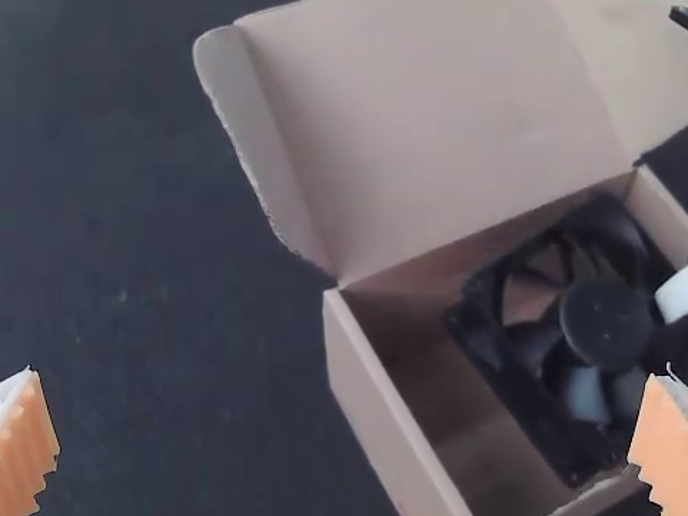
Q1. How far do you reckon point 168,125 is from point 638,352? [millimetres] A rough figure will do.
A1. 341 millimeters

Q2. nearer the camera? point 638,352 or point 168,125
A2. point 638,352

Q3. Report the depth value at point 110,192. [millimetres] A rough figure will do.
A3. 474 millimeters

